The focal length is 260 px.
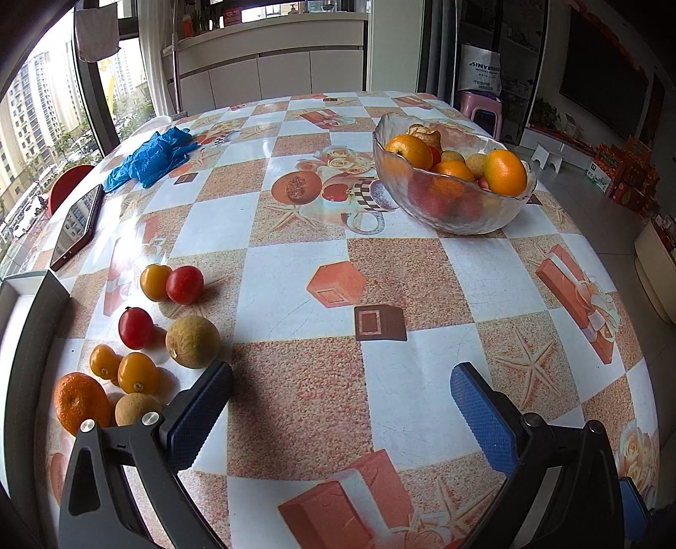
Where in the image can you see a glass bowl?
(456, 210)

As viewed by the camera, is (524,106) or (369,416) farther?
(524,106)

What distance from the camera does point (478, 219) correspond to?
14.1 centimetres

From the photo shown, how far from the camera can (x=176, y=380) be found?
0.351 feet

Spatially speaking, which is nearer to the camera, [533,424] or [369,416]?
[533,424]

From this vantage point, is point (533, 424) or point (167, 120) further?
point (167, 120)

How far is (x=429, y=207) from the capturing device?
146 millimetres

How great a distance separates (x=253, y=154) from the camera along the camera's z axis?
244 millimetres

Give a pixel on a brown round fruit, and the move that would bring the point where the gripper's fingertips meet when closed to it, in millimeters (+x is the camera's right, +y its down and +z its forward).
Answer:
(192, 341), offset (-65, -12, -31)

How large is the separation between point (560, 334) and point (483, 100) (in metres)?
1.599

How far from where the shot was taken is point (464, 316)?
12.9 centimetres

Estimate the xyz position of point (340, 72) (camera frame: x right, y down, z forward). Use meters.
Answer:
(-0.001, -1.173, 1.050)

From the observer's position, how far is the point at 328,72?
41.29 inches

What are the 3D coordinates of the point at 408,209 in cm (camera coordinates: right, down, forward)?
(4.5, -5.2, 16.2)

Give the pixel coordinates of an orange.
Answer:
(80,401)

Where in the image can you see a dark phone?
(78,225)

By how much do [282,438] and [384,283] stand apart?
0.095 m

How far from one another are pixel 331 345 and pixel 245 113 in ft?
1.424

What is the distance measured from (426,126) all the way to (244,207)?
0.165 metres

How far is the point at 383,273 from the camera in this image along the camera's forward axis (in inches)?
5.76

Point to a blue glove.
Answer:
(148, 158)

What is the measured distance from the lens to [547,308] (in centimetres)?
13.0
